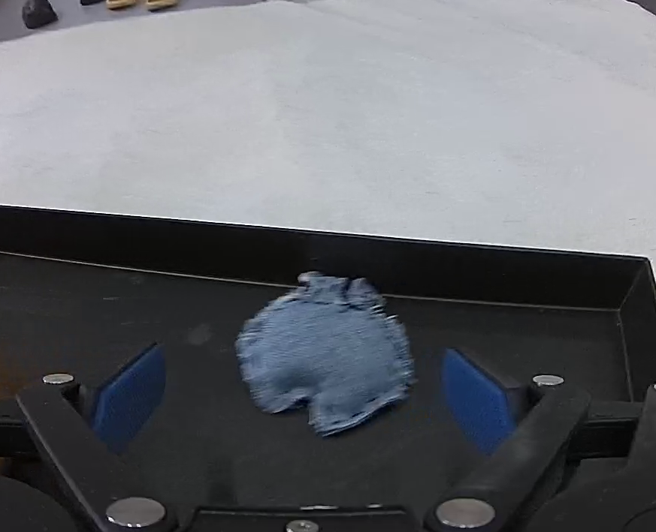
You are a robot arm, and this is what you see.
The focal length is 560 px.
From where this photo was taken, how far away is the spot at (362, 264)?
23.6 centimetres
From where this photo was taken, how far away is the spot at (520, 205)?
29.5 centimetres
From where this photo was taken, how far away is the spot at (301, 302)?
22.3 centimetres
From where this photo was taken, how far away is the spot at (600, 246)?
26.7 centimetres
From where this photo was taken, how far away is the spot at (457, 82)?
38.5 centimetres
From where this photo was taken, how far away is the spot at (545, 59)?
40.0 centimetres
